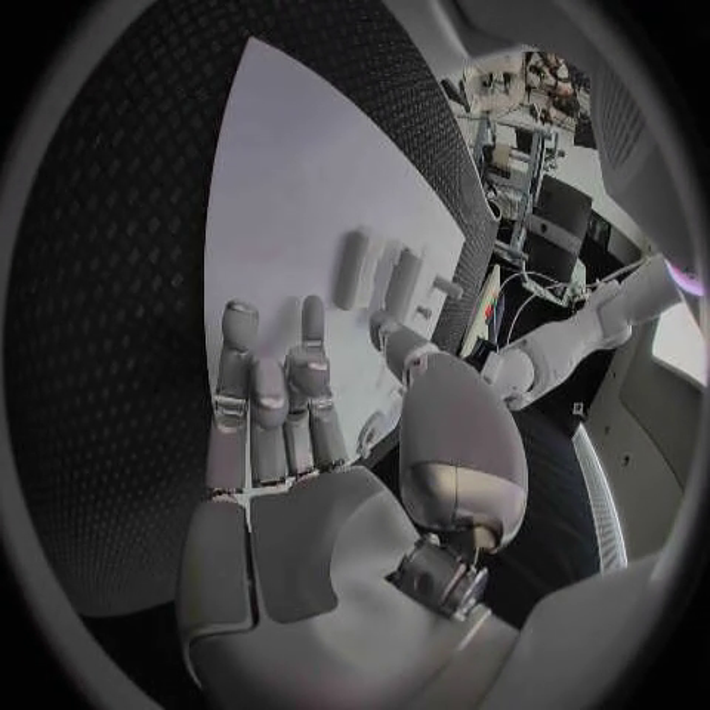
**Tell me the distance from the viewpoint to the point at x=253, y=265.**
approximately 4.1 in

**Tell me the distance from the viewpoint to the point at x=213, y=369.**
approximately 4.3 in

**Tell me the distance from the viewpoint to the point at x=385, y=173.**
approximately 5.4 in

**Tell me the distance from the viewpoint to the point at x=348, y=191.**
approximately 4.9 in

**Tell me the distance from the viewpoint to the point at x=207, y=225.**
approximately 3.1 in

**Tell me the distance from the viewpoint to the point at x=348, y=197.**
approximately 5.0 in

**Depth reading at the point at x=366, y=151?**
approximately 4.6 in

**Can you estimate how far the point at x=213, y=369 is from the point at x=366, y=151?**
approximately 6.4 in

